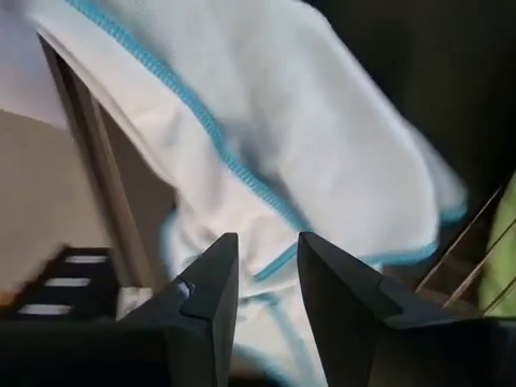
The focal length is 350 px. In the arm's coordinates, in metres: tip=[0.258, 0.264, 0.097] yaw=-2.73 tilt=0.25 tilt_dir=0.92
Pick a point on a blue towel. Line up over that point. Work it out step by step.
Blue towel: pixel (294, 140)
Spot straight below the gripper: (299, 162)
Error right in the image: about -0.004 m
Error up in the image: about 0.011 m
Image right, in the arm's axes = (cos(yaw), sin(yaw)) = (cos(-2.73), sin(-2.73)) = (-0.916, -0.400)
Image up, in the arm's axes = (-sin(yaw), cos(yaw)) = (0.400, -0.916)
Move = error right * image right + error up * image up = -0.004 * (-0.916, -0.400) + 0.011 * (0.400, -0.916) = (0.008, -0.008) m
Goal = tip + move = (0.258, 0.264) + (0.008, -0.008) = (0.266, 0.256) m
Distance to move = sqrt(0.008^2 + (-0.008)^2) = 0.011 m
Already lined up (within 0.02 m)? 0.011 < 0.02, so yes
